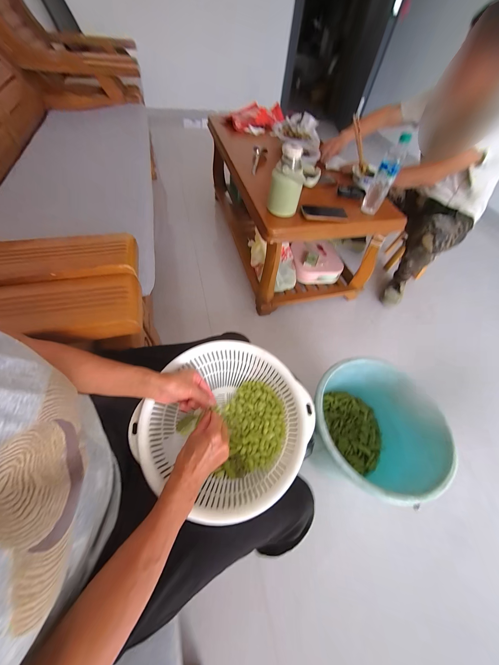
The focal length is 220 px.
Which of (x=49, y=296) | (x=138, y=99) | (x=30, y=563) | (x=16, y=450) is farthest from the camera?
(x=138, y=99)

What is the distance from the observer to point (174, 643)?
28.8 centimetres

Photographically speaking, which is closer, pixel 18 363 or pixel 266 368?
pixel 18 363

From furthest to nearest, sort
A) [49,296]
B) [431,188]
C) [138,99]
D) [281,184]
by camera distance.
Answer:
[138,99]
[431,188]
[281,184]
[49,296]

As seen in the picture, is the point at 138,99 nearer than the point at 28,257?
No

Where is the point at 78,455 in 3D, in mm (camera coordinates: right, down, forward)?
(-181, 130, 239)

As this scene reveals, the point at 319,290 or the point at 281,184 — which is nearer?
the point at 281,184

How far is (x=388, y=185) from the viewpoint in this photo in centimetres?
72.7

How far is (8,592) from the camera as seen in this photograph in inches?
5.85

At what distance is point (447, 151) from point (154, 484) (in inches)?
60.30

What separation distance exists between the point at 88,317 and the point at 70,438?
190mm

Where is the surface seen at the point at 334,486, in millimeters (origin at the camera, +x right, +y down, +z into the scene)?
(317, 577, 840)

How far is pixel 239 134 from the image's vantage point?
121.1cm

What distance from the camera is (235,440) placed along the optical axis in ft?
1.379

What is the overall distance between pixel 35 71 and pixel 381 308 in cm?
227.2

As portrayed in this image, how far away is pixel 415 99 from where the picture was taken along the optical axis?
892 mm

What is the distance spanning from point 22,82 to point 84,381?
186.9 cm

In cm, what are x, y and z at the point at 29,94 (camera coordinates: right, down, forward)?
(-116.5, -126.4, 119.3)

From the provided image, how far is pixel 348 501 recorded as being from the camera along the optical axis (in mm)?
789

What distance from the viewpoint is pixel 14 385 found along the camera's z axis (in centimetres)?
19.4

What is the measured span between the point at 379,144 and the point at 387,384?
115.7 centimetres

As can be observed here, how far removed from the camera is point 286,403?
414mm

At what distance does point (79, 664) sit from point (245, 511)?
19.0 centimetres
